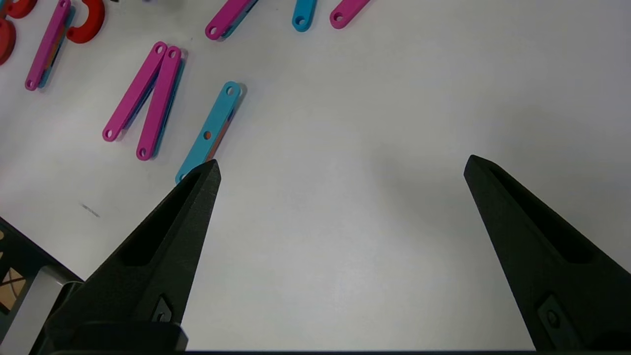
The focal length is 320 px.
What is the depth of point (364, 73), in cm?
29.4
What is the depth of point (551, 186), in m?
0.24
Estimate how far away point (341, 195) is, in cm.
28.6
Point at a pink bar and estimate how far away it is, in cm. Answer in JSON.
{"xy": [150, 68], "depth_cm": 35.4}
